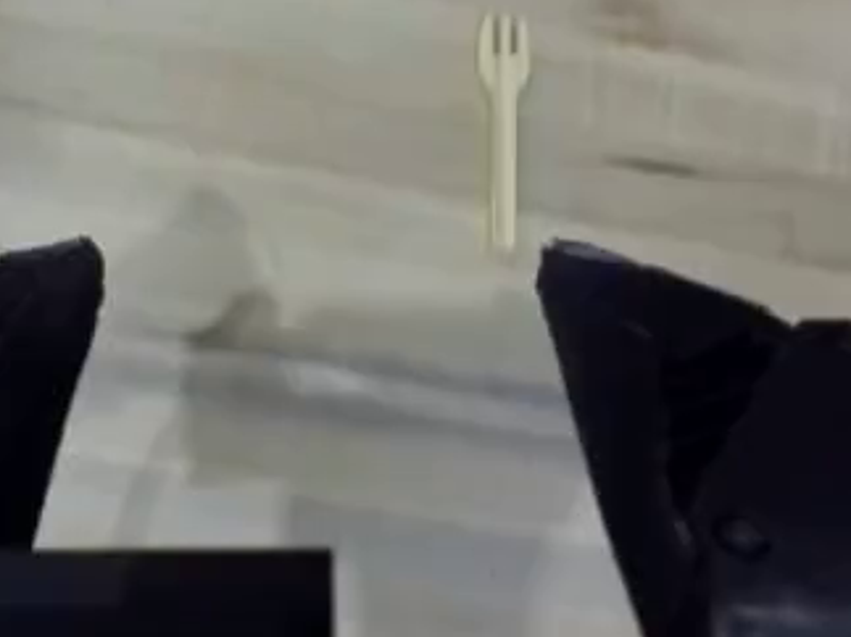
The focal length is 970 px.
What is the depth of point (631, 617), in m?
0.44
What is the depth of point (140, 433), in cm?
43.2
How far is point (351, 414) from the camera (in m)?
0.44
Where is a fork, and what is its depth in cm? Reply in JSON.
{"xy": [501, 51], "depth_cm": 46.4}
